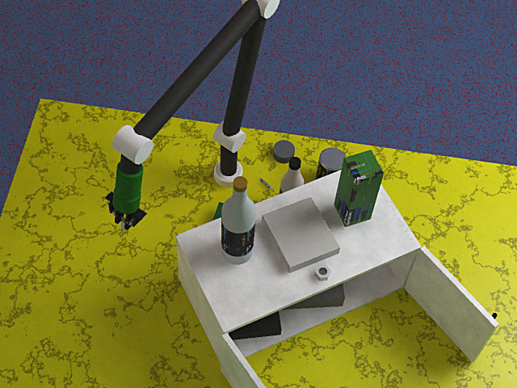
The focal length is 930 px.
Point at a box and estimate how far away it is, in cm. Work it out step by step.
Position in the image: (300, 234)
Edge pixels: (285, 206), (315, 262)
Size in the image = √((315 - 285)² + (262 - 206)²) = 64 px
Physical size ≈ 15.8 cm
Distance from the camera = focal length × physical size / size in the image = 930 × 15.8 / 64 = 229.6 cm
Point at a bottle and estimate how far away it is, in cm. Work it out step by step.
Position in the image: (238, 225)
Edge pixels: (221, 220), (254, 220)
Size in the image = 254 - 221 = 33 px
Physical size ≈ 7.3 cm
Distance from the camera = focal length × physical size / size in the image = 930 × 7.3 / 33 = 205.7 cm
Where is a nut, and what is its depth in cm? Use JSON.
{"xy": [324, 269], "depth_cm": 217.6}
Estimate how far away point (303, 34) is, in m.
3.955
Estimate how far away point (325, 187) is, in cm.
230.6
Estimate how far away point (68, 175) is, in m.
2.550
